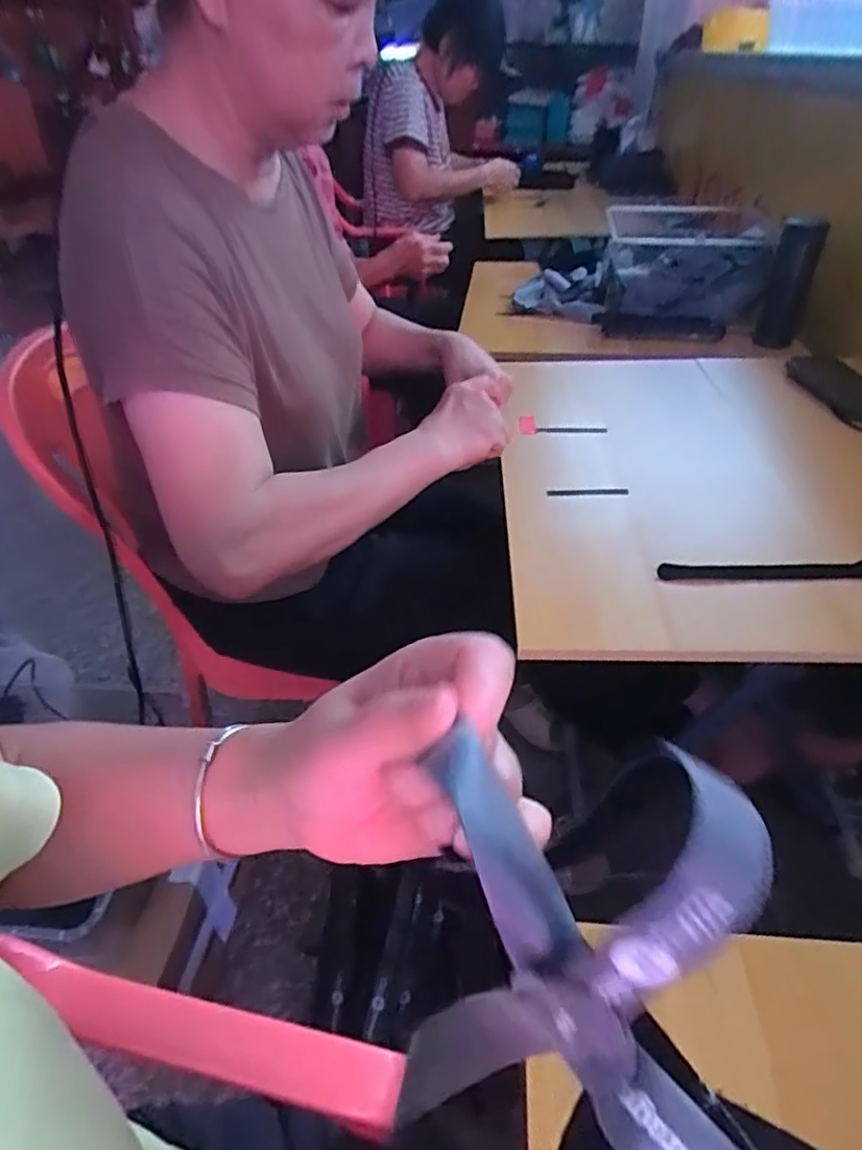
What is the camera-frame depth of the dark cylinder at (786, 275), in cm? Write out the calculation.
Edge pixels: (809, 217), (770, 349)
Physical size across the view ≈ 26.2 cm
Apparent size = √((809 − 770)² + (349 − 217)²) = 138 px
Focal length ≈ 650 px
Depth = focal length × physical size / apparent size = 650 × 26.2 / 138 = 123.4 cm
